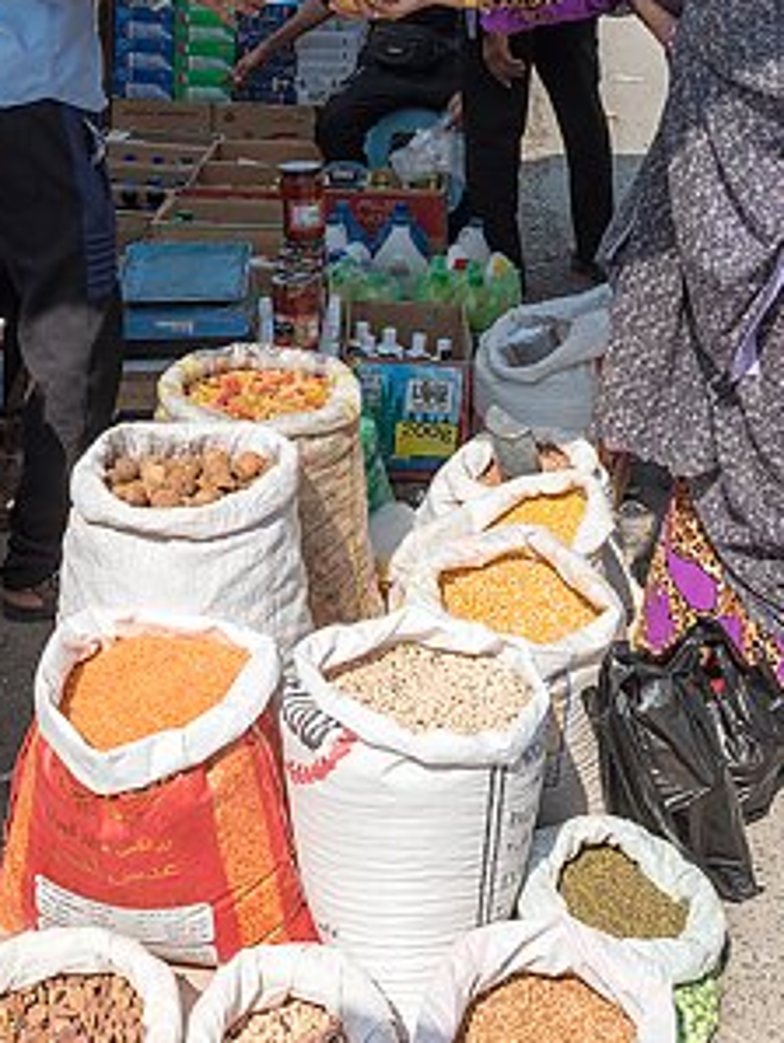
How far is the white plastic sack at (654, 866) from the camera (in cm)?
251.2
